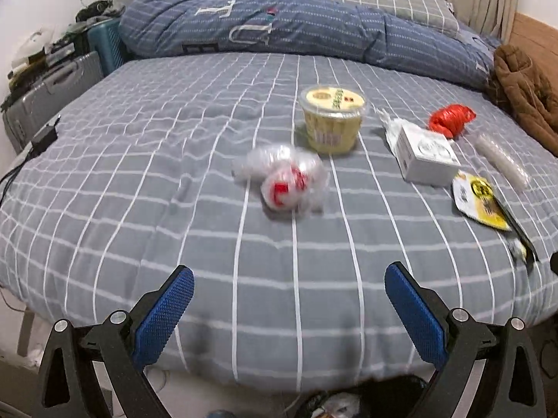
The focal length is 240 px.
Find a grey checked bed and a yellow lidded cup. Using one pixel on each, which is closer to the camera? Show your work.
Grey checked bed: at (136, 197), depth ≈ 22.3 cm
Yellow lidded cup: at (334, 120), depth ≈ 25.4 cm
Comparison: 22.3 < 25.4
Closer: grey checked bed
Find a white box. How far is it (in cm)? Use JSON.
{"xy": [426, 152], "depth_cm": 24.6}
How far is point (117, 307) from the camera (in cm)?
15.3
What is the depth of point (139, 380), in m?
0.04
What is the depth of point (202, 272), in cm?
17.2
